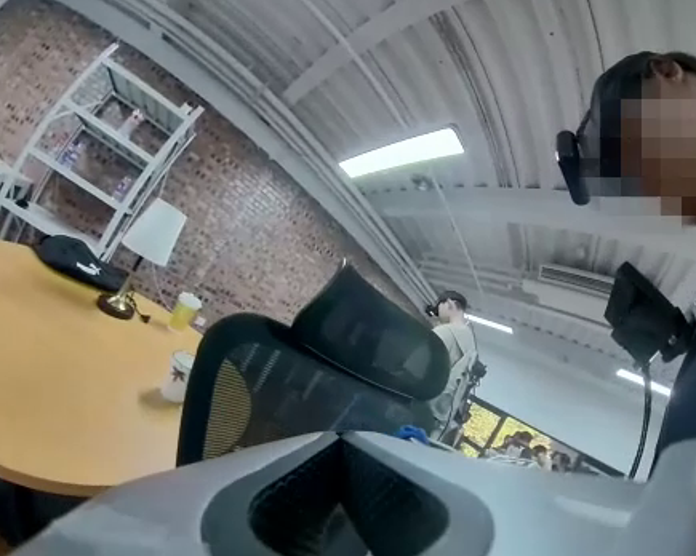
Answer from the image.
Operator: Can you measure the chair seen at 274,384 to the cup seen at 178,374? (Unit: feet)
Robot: About 0.8 feet apart.
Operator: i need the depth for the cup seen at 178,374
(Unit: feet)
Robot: Maybe 1.3 feet.
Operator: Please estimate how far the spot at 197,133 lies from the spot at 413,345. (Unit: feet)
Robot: It's about 9.2 feet.
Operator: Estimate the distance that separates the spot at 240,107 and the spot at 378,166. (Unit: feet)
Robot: roughly 5.6 feet
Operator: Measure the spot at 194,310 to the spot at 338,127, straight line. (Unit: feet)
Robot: I'd say 8.2 feet.
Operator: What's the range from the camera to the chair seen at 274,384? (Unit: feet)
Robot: I'd say 1.0 feet.
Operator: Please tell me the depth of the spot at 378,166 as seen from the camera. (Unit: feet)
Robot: The depth is 6.3 feet.
